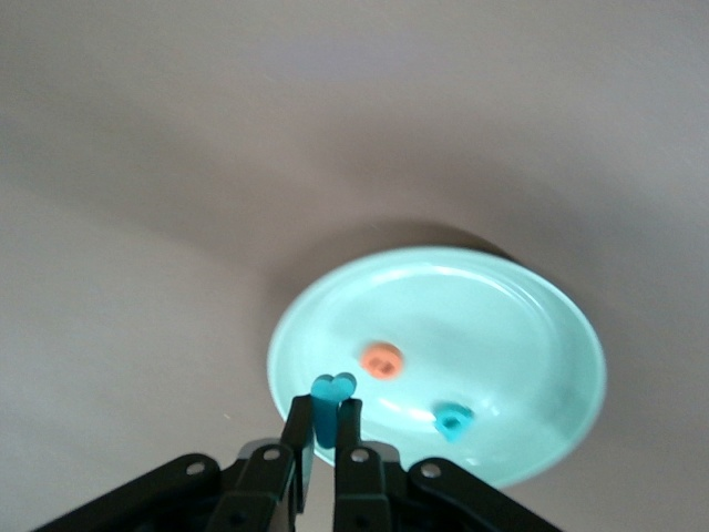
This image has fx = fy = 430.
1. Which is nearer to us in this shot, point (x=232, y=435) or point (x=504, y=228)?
point (x=504, y=228)
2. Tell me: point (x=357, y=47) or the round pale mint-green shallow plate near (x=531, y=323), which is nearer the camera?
point (x=357, y=47)
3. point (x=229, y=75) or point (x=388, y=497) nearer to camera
point (x=388, y=497)
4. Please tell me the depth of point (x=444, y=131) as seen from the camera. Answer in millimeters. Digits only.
210
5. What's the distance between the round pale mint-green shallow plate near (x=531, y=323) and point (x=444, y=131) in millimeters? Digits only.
122
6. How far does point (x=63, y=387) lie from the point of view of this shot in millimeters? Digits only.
344
